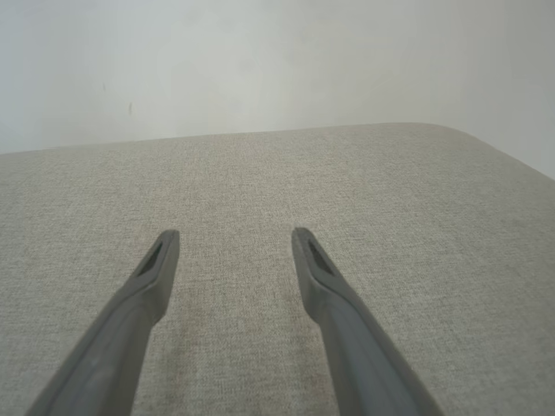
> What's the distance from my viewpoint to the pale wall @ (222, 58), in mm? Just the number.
460
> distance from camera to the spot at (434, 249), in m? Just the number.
0.177
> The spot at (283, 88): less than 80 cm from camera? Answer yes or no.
yes
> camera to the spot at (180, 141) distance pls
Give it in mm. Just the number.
324
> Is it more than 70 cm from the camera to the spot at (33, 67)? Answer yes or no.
no
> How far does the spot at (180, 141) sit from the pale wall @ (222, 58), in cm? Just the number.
21.3
